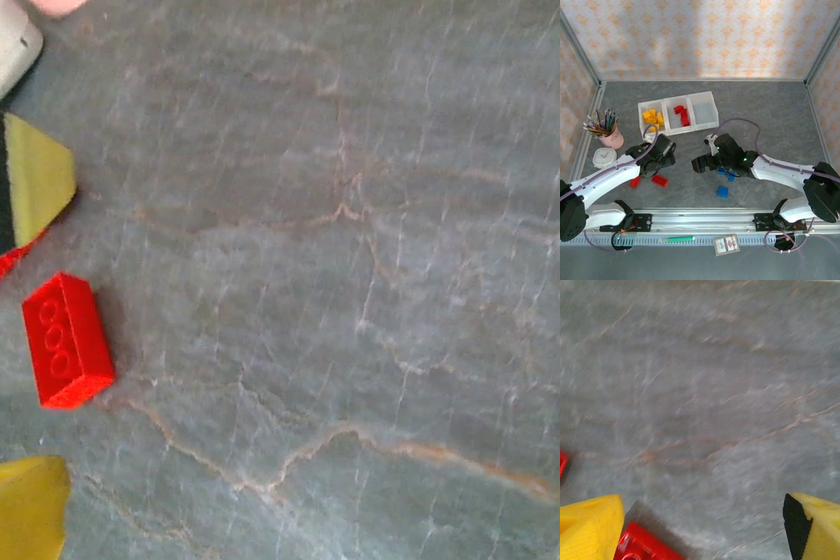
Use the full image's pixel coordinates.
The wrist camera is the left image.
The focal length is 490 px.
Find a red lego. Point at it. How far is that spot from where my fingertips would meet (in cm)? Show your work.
Where the fingertips would meet: at (315, 479), depth ≈ 9.3 cm
Red lego: at (64, 340), depth ≈ 24.2 cm
Ahead = object depth - fingertip depth = 24.2 - 9.3 = 14.9 cm
Right of the fingertips ≈ -12.5 cm
Down from the fingertips ≈ -1.3 cm
Distance = √(ahead² + right² + down²) = √(14.9² + (-12.5)² + (-1.3)²) = 19.5 cm
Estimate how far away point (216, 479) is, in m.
0.21
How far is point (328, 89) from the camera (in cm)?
24.0
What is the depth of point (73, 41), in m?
0.35
